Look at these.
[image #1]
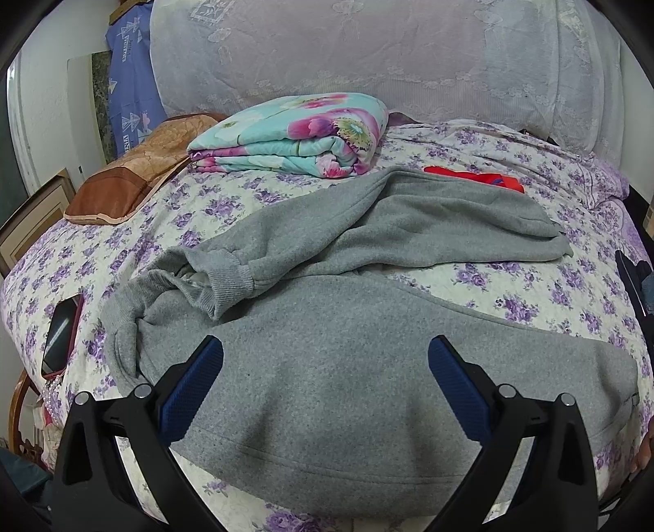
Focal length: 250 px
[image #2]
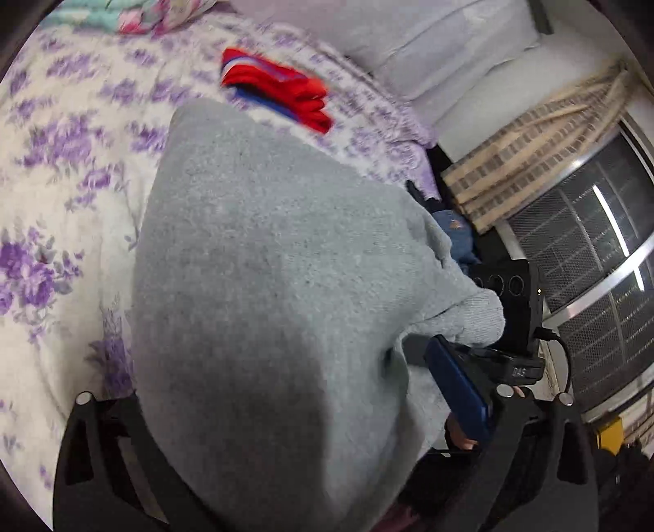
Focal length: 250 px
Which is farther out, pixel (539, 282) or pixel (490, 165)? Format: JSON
{"answer": "pixel (490, 165)"}

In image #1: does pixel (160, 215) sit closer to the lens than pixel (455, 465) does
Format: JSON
{"answer": false}

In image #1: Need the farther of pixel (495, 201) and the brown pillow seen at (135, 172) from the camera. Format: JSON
{"answer": "brown pillow seen at (135, 172)"}

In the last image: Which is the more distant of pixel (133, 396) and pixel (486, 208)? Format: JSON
{"answer": "pixel (486, 208)"}

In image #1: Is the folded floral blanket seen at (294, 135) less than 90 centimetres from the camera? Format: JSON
{"answer": true}

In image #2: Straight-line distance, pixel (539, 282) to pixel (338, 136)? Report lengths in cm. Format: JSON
{"answer_cm": 43.9}

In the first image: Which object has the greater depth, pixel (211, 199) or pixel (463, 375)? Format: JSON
{"answer": "pixel (211, 199)"}

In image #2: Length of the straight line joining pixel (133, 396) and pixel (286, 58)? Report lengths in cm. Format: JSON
{"answer_cm": 75.5}

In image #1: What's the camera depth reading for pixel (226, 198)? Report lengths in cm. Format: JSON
{"answer_cm": 41.5}

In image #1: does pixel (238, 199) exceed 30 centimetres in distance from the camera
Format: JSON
{"answer": true}

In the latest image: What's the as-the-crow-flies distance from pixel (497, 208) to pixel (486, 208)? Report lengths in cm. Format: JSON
{"answer_cm": 4.8}

